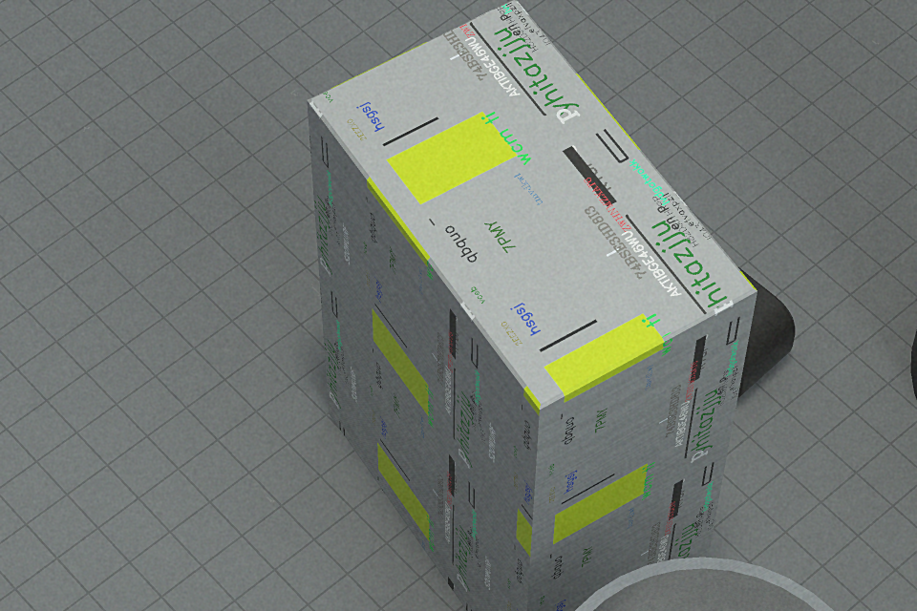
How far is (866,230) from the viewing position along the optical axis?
2.596ft

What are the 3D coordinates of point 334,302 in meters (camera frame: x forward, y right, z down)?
(0.692, -0.033, -0.001)

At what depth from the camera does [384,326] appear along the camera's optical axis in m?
0.661

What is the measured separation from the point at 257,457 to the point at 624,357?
0.187 meters

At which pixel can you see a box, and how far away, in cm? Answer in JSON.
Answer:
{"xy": [521, 319], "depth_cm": 59.4}

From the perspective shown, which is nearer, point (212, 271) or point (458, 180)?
point (458, 180)

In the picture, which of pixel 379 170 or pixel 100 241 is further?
pixel 100 241

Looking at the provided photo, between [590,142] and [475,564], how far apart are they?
0.130 meters

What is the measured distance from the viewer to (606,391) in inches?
23.41

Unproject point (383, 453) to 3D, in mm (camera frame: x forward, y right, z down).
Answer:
(721, -21, 41)

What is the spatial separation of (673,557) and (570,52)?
0.655 ft

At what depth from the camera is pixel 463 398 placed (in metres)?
0.629

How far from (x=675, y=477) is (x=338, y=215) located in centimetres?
10.8

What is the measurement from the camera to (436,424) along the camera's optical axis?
0.661 m

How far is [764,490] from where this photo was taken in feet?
2.434

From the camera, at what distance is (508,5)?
2.115ft

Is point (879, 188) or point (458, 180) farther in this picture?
point (879, 188)

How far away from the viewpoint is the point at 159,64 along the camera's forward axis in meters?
0.825
